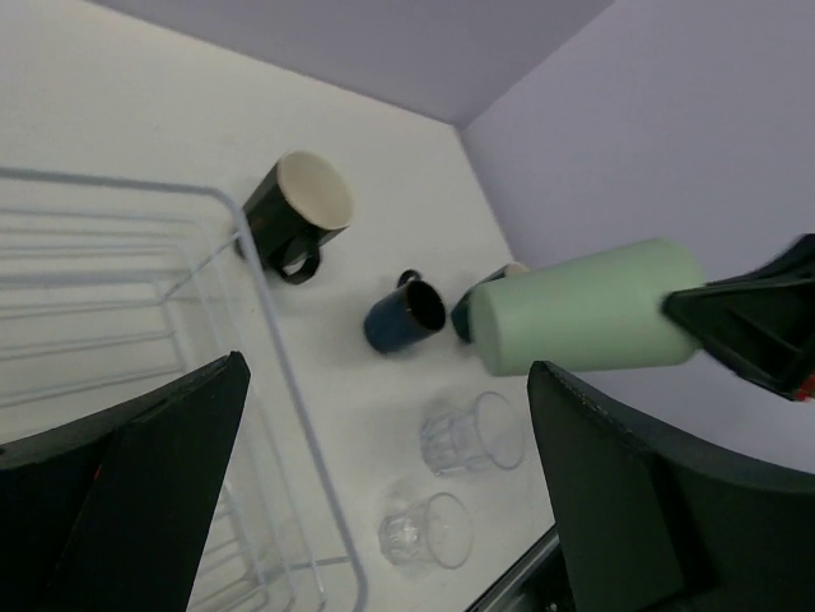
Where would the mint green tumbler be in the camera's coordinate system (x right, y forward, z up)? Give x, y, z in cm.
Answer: 10.8, 30.1, -0.2
